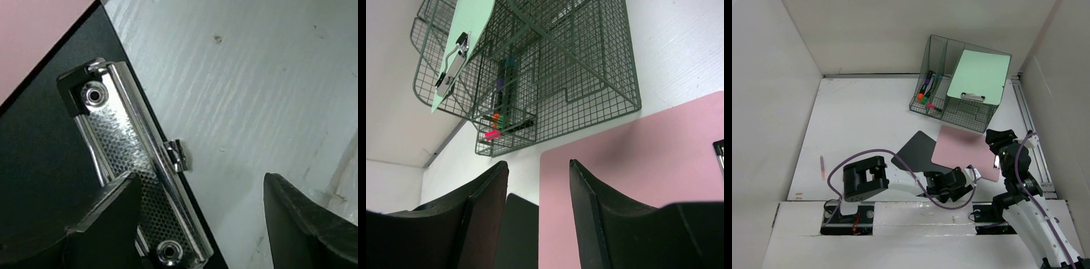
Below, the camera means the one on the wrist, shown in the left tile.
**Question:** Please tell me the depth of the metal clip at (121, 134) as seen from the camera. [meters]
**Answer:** It's about 0.15 m away.

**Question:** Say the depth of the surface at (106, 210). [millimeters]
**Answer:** About 106 mm.

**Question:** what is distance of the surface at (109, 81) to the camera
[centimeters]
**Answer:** I'd say 15 cm.

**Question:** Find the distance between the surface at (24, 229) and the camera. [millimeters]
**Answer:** The camera is 161 mm from the surface at (24, 229).

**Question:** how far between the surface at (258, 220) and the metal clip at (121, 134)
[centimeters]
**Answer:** approx 7 cm

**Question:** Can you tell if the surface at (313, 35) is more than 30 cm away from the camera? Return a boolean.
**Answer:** false

